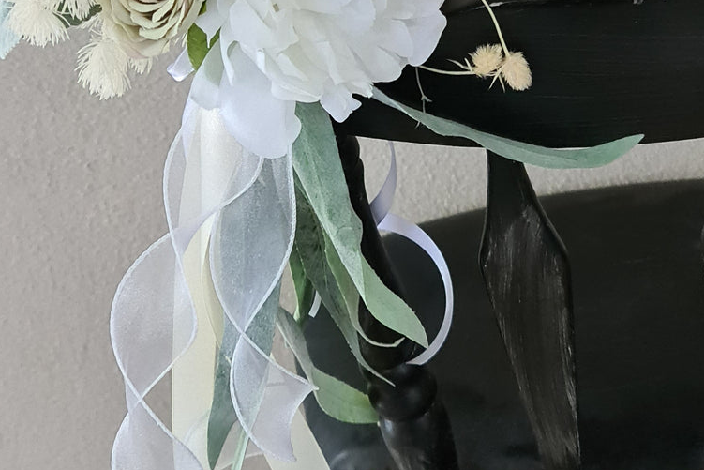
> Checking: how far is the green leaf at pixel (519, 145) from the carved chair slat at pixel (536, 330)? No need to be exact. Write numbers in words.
One hundred fifteen millimetres.
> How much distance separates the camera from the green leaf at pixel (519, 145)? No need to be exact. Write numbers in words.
Seven hundred sixty-seven millimetres.
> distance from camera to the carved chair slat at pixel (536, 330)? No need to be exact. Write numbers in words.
Eight hundred twenty-six millimetres.
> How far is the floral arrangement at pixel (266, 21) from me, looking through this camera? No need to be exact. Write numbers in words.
Seven hundred fifty-one millimetres.
